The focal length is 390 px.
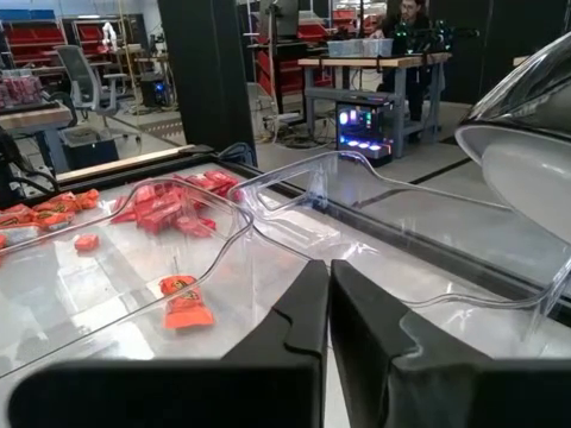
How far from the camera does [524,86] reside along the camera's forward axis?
135 millimetres

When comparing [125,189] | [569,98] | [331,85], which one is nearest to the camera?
[569,98]

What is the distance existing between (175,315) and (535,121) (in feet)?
1.025

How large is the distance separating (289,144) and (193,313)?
3290 millimetres

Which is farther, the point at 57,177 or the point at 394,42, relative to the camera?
the point at 394,42

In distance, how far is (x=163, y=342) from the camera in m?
0.328

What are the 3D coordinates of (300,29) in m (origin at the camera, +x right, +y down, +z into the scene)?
(0.141, -1.743, 3.612)

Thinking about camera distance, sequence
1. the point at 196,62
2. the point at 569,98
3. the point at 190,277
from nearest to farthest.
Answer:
the point at 569,98, the point at 190,277, the point at 196,62

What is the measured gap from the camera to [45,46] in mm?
3931

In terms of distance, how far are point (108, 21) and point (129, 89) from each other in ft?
2.360

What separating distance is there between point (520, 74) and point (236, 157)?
666 mm

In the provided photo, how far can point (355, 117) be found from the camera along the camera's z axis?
10.323ft

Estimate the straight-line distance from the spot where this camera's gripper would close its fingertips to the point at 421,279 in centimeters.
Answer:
30.2

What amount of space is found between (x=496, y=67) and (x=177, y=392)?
4.298 m

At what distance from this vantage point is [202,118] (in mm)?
3139

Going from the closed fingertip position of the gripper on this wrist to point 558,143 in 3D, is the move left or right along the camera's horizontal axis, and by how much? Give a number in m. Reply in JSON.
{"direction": "right", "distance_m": 0.071}

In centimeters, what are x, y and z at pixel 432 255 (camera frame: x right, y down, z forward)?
(15.7, 4.4, 40.7)

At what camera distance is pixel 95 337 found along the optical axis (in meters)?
0.343

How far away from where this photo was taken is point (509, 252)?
15.88 inches

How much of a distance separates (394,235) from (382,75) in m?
3.086

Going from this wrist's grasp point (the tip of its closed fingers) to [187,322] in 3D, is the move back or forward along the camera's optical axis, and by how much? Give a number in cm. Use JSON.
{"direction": "forward", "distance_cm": 23.0}

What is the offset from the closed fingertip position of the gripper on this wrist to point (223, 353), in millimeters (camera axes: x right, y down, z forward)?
(-64, 95, 203)

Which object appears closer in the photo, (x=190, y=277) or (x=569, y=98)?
(x=569, y=98)

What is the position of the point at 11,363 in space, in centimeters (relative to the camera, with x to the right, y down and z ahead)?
(-22.6, 12.3, 32.1)

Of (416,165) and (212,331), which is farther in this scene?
(416,165)

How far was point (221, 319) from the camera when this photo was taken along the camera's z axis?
0.351 m

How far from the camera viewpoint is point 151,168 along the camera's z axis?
0.738 m
